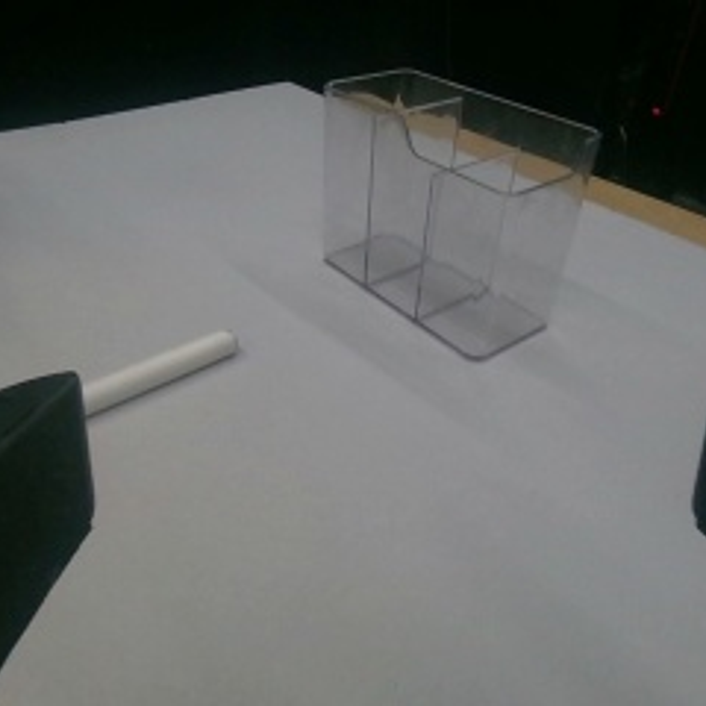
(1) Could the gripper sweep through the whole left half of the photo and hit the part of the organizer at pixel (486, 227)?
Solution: no
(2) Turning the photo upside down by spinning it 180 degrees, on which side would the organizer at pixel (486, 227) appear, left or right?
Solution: left
